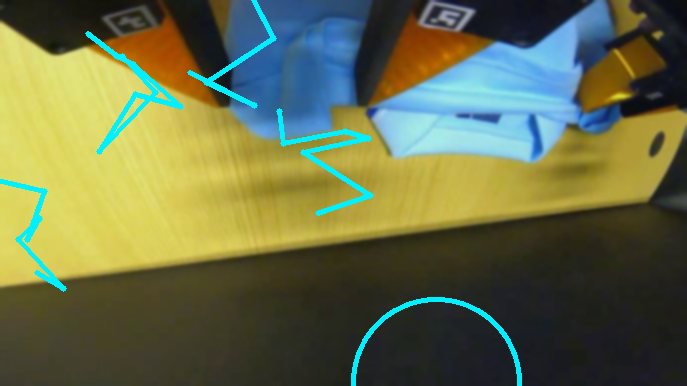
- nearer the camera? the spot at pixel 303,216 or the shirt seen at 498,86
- the shirt seen at 498,86
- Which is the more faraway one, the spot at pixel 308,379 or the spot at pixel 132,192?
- the spot at pixel 132,192
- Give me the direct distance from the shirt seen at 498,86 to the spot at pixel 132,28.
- 8 inches
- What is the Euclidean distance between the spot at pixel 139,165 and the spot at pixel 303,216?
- 5 inches
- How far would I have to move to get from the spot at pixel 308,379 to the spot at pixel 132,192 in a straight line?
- 7 inches
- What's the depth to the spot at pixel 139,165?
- 7 inches
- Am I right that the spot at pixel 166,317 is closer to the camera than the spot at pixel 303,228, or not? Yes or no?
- yes
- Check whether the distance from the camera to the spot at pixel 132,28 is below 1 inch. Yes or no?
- no
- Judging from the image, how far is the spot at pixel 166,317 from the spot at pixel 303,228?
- 5 inches
